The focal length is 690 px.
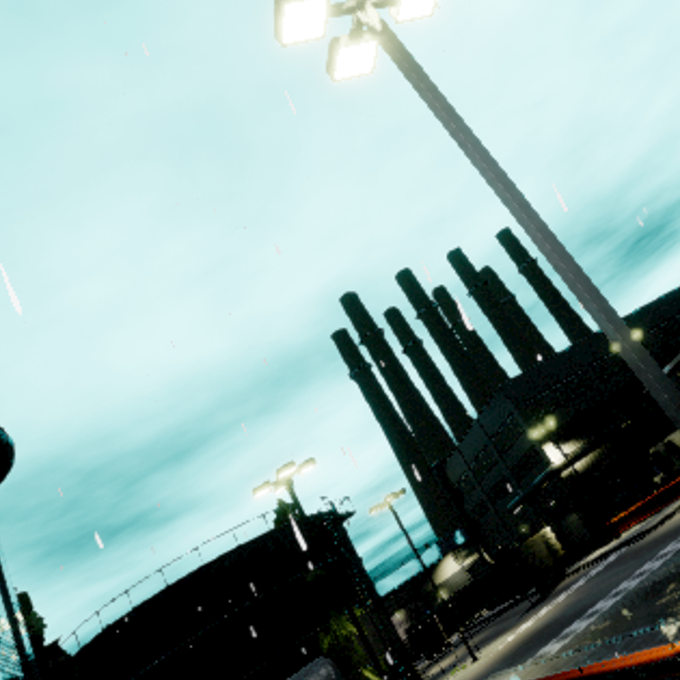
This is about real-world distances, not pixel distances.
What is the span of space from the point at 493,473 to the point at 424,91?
212ft

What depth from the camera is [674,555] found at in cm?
2694

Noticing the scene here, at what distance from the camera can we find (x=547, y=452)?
190 ft

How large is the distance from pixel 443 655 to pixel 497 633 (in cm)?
2148

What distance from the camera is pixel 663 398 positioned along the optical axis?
659cm

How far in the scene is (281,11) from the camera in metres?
8.36

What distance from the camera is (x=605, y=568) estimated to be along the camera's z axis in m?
40.6

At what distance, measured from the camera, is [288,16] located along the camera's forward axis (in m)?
8.47

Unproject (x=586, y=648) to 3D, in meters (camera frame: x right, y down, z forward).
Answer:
(7.18, 8.57, 20.31)

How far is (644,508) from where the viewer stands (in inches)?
1962

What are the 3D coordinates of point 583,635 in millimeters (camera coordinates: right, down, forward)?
(8674, 10003, 24693)

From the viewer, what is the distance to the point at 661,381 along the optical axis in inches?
261

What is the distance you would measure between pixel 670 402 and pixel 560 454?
54675 millimetres

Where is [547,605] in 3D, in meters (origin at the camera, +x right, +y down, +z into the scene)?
(13.30, 16.07, 44.37)

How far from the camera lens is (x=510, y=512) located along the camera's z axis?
66.0m
